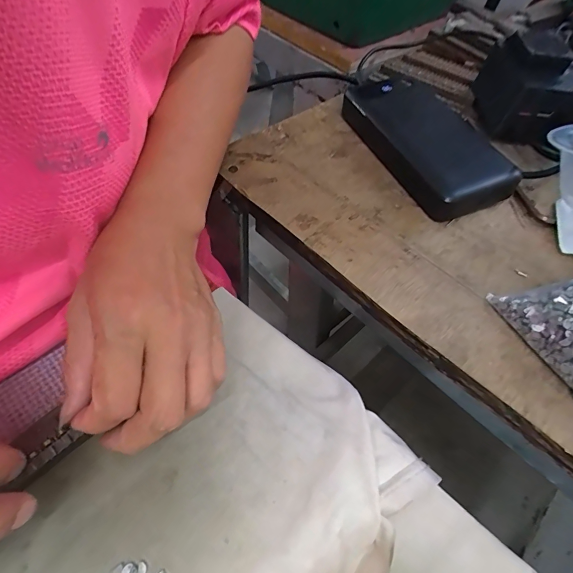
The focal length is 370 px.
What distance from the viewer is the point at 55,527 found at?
6.84 inches

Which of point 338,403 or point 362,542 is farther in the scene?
point 338,403

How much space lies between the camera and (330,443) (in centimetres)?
20.3

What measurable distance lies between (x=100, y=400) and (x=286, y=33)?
0.611 m

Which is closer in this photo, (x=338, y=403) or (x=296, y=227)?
(x=338, y=403)

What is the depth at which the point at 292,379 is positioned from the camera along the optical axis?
9.13 inches

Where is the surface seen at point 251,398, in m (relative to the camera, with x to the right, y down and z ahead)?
(-0.020, 0.066, 0.217)

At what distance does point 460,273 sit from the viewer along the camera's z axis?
0.251m

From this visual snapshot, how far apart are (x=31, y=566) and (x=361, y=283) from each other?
0.218 metres

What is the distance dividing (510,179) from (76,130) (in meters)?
0.289

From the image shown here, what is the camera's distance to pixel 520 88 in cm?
32.6

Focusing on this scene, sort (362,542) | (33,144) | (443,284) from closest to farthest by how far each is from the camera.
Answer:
(33,144)
(362,542)
(443,284)

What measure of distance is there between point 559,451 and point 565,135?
24.2cm

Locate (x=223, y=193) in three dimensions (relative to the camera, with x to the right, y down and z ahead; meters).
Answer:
(-0.051, -0.076, 0.301)

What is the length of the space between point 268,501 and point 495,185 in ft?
0.859

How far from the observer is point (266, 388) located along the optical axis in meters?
0.224

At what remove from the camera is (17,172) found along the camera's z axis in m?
0.161

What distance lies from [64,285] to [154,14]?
0.521ft

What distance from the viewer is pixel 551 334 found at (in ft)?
0.690

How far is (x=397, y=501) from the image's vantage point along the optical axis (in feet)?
0.621

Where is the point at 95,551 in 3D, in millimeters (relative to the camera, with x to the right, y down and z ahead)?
(-88, 122, 170)

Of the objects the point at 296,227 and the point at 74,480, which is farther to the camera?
the point at 296,227

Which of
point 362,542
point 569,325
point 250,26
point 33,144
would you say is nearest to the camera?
point 33,144
